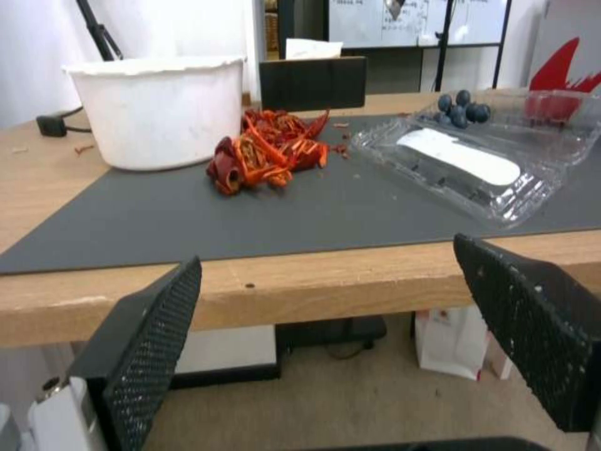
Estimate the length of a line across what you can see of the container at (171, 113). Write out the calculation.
Physical span: about 18.6 cm
Edge pixels: (88, 117), (241, 110)
Span in pixels = sqrt((241 - 88)^2 + (117 - 110)^2) = 153 px
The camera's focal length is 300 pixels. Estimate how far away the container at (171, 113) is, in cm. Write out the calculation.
Distance from the camera = focal length * physical span / span in pixels = 300 * 18.6 / 153 = 36.5 cm
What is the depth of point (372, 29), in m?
2.37
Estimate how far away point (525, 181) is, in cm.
26.1
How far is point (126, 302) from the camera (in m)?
0.09
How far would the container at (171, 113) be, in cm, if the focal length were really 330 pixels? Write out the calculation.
Distance from the camera = focal length * physical span / span in pixels = 330 * 18.6 / 153 = 40.1 cm
